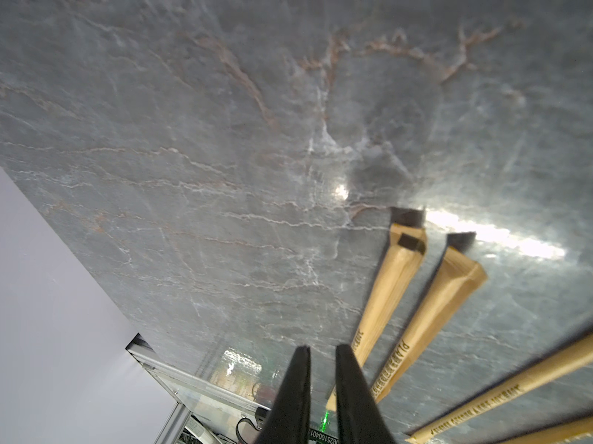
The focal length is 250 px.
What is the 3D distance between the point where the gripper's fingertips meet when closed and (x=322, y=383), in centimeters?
15.3

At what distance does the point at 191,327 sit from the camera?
0.245 m

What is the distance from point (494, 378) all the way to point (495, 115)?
0.137 metres

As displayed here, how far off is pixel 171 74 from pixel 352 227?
8.1 cm

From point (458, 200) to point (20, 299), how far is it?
37.4 cm

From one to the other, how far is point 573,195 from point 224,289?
0.172 metres

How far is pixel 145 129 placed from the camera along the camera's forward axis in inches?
4.20

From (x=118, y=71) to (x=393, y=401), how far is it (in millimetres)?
251

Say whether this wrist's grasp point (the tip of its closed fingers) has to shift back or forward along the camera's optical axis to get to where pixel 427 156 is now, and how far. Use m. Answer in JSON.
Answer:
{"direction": "back", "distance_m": 0.024}

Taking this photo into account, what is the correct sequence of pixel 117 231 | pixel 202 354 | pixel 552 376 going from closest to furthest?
1. pixel 552 376
2. pixel 117 231
3. pixel 202 354

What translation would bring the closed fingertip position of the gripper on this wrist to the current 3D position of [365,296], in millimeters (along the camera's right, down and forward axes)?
(26, -15, 27)

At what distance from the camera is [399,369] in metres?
0.140

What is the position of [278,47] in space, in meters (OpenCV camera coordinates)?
(-0.005, -0.045, 0.069)

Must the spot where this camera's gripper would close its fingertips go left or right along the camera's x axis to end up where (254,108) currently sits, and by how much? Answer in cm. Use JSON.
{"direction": "left", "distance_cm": 2.2}

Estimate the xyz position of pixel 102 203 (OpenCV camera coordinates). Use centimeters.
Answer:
(-11.2, -1.0, 15.7)

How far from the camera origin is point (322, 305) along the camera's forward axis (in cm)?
14.2

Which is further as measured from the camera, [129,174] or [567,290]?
[129,174]

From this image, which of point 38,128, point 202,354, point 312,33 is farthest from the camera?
point 202,354

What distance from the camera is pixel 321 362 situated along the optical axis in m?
0.193

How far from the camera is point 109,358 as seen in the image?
0.388 metres

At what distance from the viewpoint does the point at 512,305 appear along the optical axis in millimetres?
93

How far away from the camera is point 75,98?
0.110 metres

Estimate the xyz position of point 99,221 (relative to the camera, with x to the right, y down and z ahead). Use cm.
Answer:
(-12.6, 0.0, 17.3)

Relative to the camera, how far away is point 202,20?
0.235 feet

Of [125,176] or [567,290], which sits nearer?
[567,290]
